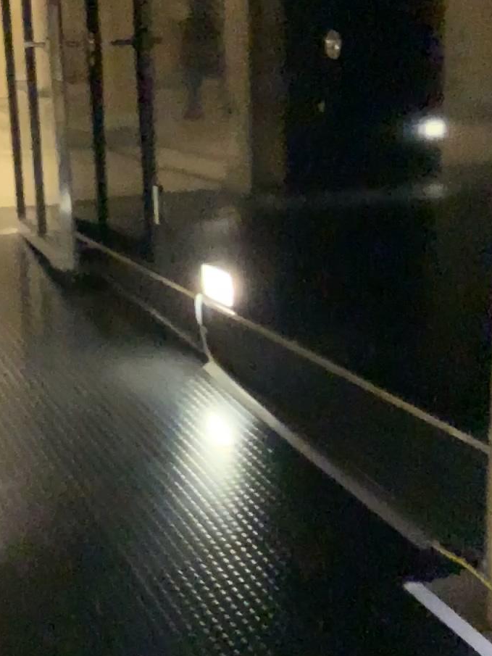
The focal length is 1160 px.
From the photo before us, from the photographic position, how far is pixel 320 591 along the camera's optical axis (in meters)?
2.89

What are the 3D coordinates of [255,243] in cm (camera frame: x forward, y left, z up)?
(417, -3, 30)

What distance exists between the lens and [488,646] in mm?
2671

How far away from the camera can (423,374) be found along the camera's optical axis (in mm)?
3253

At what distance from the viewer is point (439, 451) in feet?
10.3

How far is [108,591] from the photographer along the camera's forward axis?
113 inches

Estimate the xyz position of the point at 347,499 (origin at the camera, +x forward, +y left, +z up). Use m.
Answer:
(3.39, -0.30, -0.50)

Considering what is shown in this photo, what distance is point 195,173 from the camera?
4.71 m

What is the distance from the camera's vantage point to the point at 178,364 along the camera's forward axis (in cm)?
452

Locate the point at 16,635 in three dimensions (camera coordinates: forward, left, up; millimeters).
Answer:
(2670, 534, -714)

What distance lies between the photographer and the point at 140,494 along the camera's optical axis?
3.41 metres

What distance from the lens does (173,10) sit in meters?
4.64
